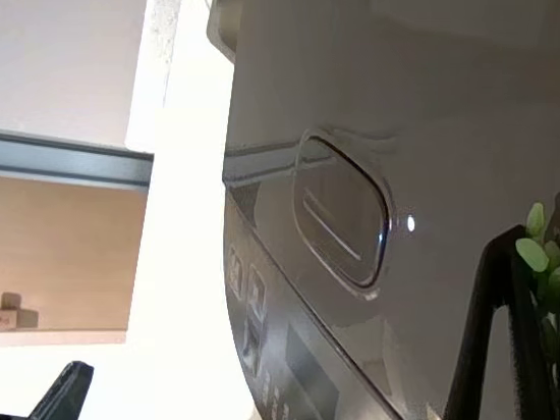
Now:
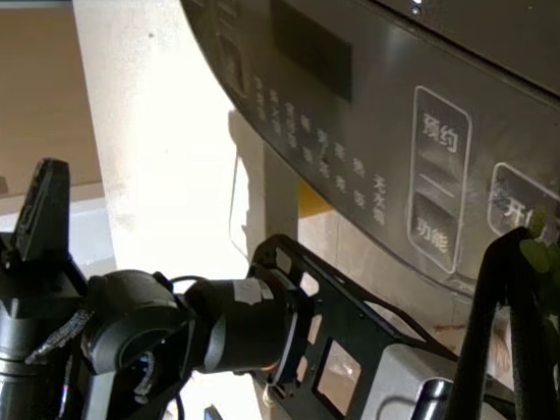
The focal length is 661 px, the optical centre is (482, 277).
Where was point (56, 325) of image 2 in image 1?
out of view
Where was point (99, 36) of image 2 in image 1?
[160, 225]
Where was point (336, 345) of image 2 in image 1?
out of view
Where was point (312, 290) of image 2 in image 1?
out of view
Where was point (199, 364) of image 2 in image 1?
out of view
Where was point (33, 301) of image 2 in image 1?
out of view
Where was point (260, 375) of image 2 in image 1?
out of view
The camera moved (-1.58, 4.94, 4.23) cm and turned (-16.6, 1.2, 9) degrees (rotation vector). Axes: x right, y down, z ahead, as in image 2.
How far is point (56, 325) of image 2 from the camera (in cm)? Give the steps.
Same point in image 1: out of view, so can't triangulate
Depth ~ 46.4 cm
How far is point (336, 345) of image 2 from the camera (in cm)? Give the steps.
Same point in image 1: out of view, so can't triangulate
Depth ~ 59.7 cm
